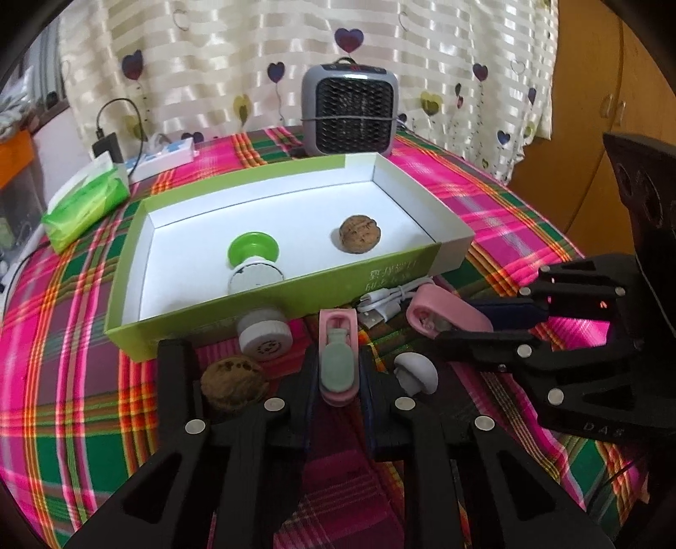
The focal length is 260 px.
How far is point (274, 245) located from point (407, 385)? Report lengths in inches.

My estimate is 4.4 inches.

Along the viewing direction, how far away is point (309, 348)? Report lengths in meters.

I'd say 0.111 meters.

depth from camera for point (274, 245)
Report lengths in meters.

0.157 meters from the camera.

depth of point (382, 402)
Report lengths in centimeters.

7.9 centimeters from the camera.

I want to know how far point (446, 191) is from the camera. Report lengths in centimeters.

Its depth is about 27.4 centimeters.

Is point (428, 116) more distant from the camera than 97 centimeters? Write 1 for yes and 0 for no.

0

